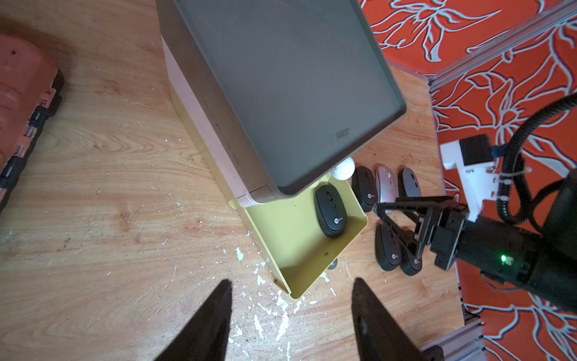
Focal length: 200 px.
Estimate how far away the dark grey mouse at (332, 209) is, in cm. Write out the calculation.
Actual size ≈ 6.2 cm
Edges: (316, 215), (344, 206)
Size in pixels = √((344 − 316)² + (215 − 206)²) = 29 px
Distance = focal length × actual size / size in pixels = 200 × 6.2 / 29 = 42.8 cm
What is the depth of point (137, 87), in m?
0.310
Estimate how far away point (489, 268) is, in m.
0.228
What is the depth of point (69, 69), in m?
0.277
